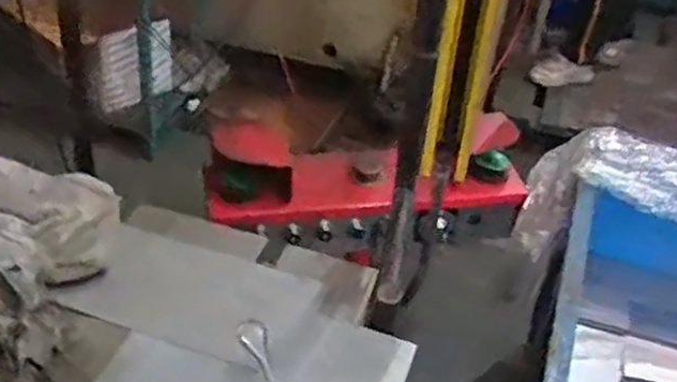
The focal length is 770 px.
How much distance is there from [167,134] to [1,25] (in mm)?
657

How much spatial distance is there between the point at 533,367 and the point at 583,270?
299 mm

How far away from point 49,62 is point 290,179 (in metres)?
1.787

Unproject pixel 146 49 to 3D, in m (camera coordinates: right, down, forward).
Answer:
(-0.632, -0.464, 2.568)

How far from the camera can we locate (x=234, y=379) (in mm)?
725

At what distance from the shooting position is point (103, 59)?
260.3 cm

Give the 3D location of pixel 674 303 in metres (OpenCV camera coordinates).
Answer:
(0.729, 0.243, 1.653)

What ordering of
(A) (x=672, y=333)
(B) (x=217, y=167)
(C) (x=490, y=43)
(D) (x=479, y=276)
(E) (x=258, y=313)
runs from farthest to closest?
(C) (x=490, y=43) → (D) (x=479, y=276) → (A) (x=672, y=333) → (B) (x=217, y=167) → (E) (x=258, y=313)

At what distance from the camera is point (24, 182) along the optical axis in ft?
2.774

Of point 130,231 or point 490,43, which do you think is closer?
point 130,231

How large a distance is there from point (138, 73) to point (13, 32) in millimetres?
476

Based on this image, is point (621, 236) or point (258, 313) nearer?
point (258, 313)

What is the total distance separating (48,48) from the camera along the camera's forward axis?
8.808 ft

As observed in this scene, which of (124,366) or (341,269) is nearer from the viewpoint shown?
(124,366)

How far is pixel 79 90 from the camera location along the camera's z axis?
2751 millimetres

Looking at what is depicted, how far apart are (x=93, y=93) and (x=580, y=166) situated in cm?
179.5

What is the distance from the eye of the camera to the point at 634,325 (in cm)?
163.2

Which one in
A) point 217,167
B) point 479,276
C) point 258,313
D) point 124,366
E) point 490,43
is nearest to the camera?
point 124,366

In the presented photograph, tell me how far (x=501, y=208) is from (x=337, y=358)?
2.347 feet

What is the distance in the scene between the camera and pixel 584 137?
1.729 meters

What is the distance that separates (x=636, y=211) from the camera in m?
1.644

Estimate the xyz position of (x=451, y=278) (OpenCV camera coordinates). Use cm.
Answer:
(27.9, 21.5, 190.2)

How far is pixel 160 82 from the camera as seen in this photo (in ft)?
8.689
